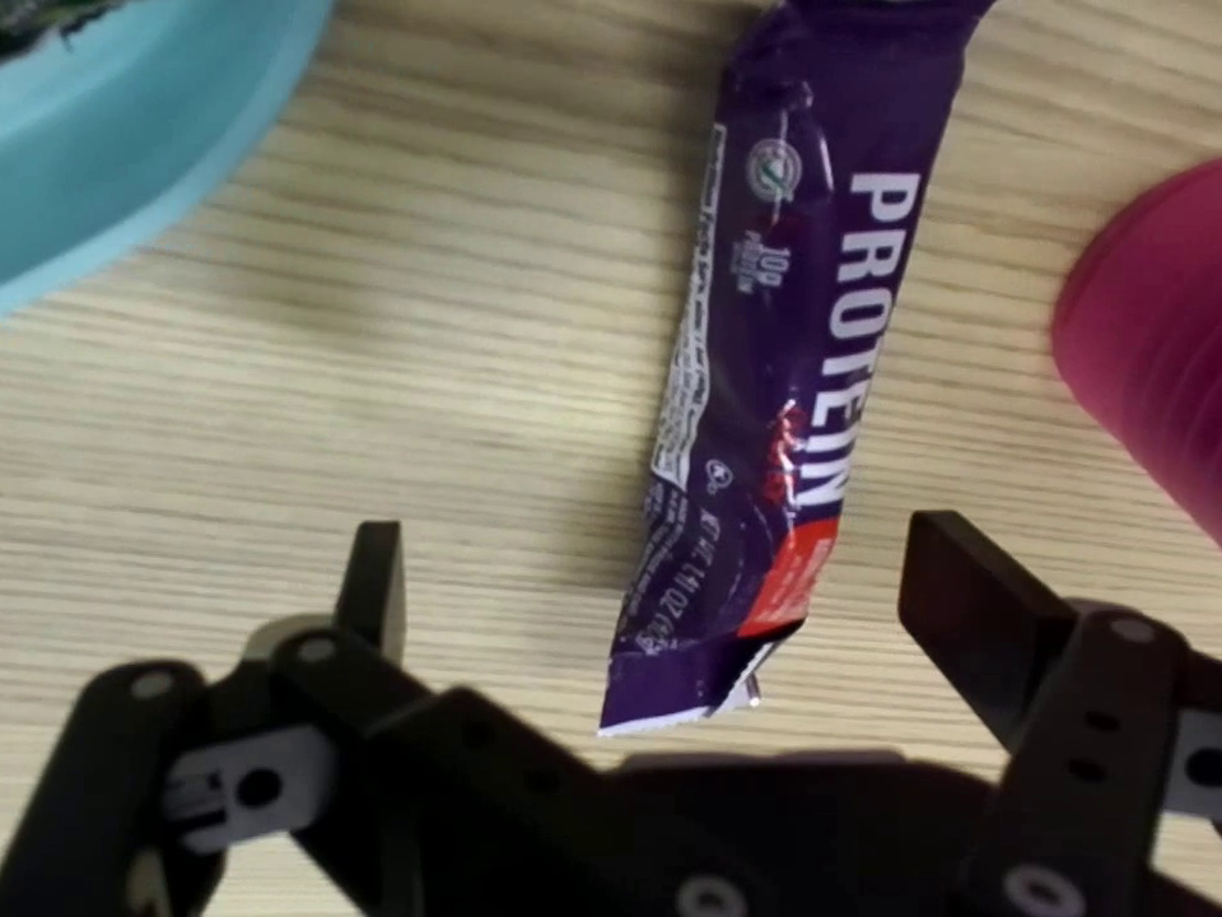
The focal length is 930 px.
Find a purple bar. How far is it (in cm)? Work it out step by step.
Pixel: (791, 320)
Endpoints: (678, 332), (867, 388)
Apparent size = sqrt((867 - 678)^2 + (388 - 332)^2) = 197 px
Physical size ≈ 3.4 cm
Depth = focal length * physical size / apparent size = 930 * 3.4 / 197 = 16.1 cm
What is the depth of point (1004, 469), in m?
0.214
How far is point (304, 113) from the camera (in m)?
0.150
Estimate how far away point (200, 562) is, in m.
0.197
